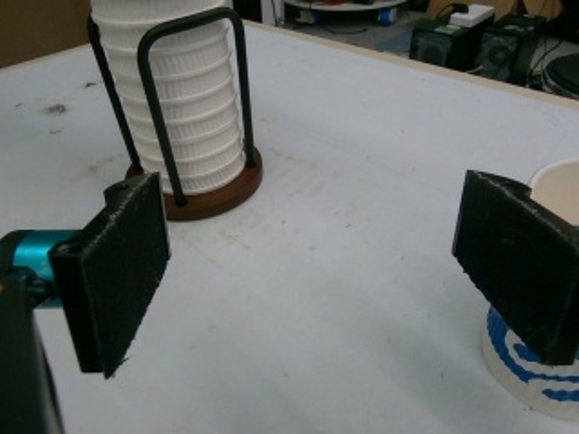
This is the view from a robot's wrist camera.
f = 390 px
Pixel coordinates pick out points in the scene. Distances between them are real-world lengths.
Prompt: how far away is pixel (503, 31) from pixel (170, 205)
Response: around 1.713 m

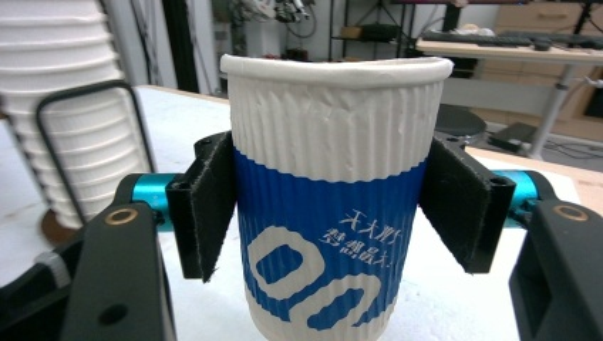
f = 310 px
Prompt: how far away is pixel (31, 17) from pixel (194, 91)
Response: around 1.410 m

